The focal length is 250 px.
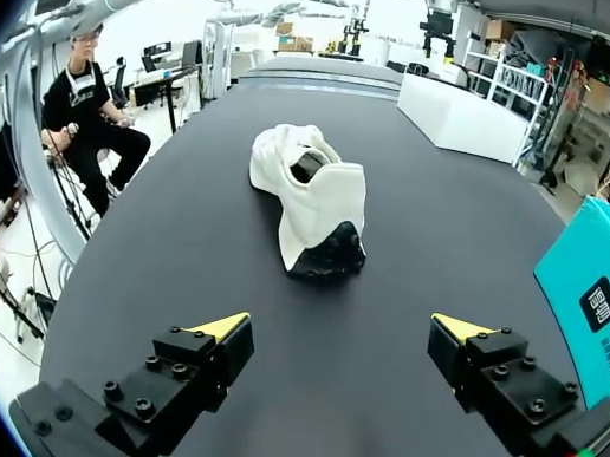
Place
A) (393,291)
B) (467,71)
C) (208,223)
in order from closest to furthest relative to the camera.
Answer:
(393,291) → (208,223) → (467,71)

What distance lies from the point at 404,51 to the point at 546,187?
3.13 m

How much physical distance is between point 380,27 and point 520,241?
4.61 m

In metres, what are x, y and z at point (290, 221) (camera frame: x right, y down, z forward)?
(-0.015, -0.007, 0.253)

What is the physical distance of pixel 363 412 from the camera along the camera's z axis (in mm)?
160

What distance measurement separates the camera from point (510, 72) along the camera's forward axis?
2.17 metres

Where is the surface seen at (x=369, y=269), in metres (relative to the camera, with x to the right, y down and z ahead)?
(0.072, 0.047, 0.271)

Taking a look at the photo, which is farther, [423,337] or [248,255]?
[248,255]

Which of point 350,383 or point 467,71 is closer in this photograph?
point 350,383

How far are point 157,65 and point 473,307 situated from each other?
5876 millimetres

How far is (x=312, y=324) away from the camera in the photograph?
223 mm

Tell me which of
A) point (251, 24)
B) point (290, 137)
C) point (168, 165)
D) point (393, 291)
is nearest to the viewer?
point (393, 291)

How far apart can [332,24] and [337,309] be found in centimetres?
462.8

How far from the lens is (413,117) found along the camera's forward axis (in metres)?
0.68

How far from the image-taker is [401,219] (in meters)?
0.34

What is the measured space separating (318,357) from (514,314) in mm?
249

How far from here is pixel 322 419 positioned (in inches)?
6.17

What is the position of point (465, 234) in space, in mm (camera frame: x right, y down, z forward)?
(240, 9, 319)

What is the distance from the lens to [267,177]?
1.093 feet

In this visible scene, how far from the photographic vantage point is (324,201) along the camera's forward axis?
0.677ft

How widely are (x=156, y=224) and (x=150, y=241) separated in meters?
0.03

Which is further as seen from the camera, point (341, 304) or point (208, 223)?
point (208, 223)

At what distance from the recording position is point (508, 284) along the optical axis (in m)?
0.25
